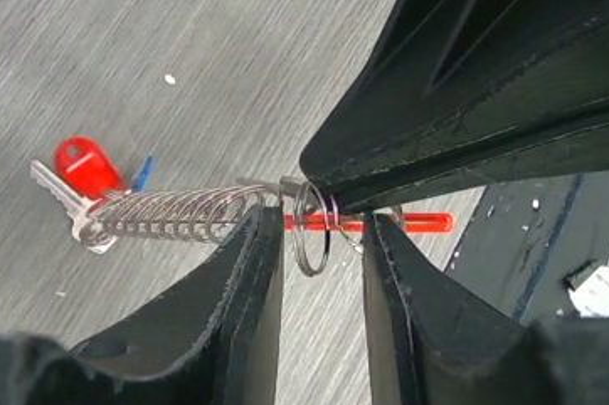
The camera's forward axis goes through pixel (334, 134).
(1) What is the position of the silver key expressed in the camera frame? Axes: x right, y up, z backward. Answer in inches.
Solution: -4.7, -1.3, -12.1
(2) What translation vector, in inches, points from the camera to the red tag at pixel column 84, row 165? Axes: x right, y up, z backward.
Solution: -4.6, -0.6, -12.2
